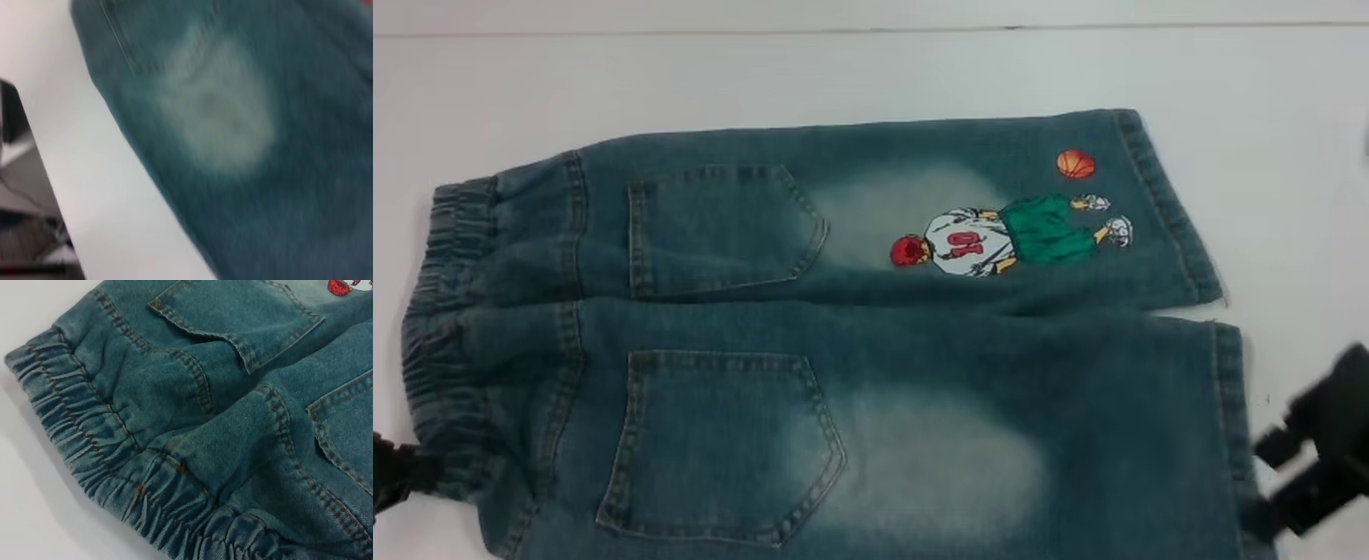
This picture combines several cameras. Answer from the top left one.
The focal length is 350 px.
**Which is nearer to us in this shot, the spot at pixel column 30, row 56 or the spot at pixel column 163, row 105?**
spot at pixel column 163, row 105

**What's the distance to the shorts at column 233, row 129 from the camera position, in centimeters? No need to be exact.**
30

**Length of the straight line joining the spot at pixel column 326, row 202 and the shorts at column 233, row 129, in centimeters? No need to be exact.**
9

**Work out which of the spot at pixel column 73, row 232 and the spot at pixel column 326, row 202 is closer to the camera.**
spot at pixel column 326, row 202

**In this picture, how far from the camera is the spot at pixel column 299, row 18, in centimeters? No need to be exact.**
31

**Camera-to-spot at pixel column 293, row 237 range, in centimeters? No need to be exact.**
25

